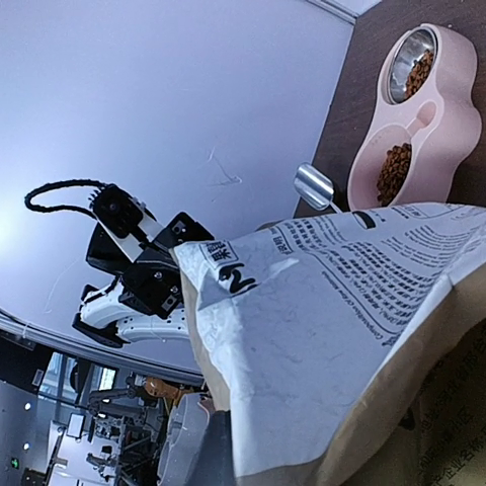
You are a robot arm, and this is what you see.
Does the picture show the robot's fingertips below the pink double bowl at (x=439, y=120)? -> yes
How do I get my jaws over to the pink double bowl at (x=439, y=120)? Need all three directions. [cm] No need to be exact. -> 21 cm right / 8 cm up / 26 cm forward
